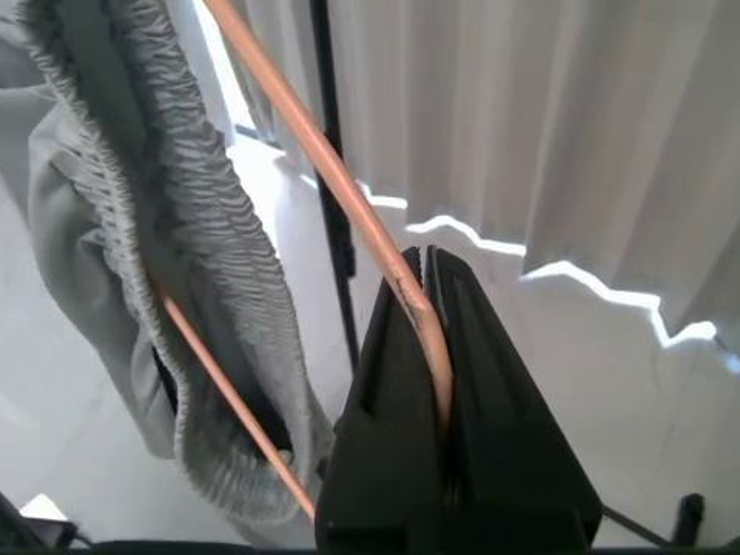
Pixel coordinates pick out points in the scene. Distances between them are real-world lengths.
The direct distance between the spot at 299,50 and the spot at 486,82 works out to sixty centimetres.
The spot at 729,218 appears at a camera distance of one hundred five centimetres.
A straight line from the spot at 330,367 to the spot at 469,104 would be seventy-eight centimetres long.
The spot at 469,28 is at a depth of one hundred seventeen centimetres.
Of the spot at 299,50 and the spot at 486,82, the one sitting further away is the spot at 299,50.
